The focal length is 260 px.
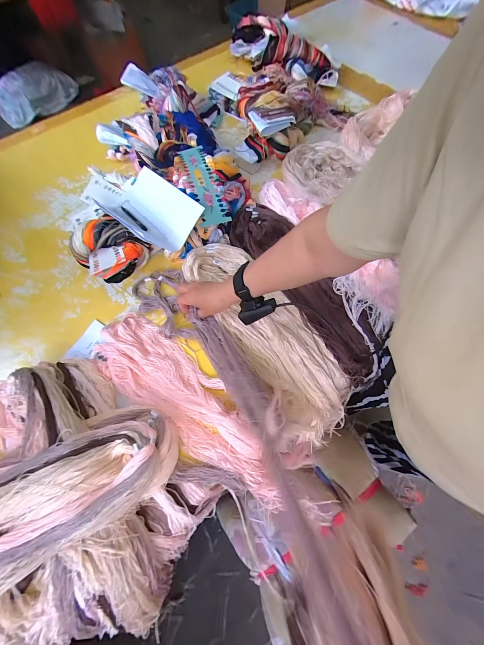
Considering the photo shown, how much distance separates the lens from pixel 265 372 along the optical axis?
19.74 inches

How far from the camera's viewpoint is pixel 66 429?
425mm

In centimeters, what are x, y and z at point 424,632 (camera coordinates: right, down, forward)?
(59.4, 101.0, 83.5)

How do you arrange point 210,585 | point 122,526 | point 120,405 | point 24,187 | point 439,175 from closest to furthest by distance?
point 439,175
point 122,526
point 120,405
point 24,187
point 210,585

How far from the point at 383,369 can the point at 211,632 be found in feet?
3.489

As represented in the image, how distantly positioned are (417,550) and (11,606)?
1188mm

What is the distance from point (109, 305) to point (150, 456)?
384 mm

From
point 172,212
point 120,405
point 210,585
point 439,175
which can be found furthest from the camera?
point 210,585

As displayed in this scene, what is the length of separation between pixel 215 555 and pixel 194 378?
0.836 meters

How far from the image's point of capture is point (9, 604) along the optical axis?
399 mm

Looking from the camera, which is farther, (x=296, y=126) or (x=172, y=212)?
(x=296, y=126)

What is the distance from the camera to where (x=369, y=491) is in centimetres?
62.1

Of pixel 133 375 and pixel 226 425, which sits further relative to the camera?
pixel 133 375

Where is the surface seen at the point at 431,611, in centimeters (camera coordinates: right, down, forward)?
(63.4, 96.8, 85.9)

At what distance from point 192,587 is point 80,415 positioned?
86.7 centimetres

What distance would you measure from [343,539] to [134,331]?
55.4cm

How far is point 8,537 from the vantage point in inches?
14.61

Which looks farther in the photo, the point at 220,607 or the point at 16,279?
the point at 220,607

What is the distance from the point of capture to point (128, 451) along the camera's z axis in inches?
16.11

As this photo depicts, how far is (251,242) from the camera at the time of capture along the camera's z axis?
0.628 m

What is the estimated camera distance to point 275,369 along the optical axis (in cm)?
50.3

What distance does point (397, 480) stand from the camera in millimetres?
1024

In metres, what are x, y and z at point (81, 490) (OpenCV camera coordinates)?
(-0.233, 0.243, 0.372)
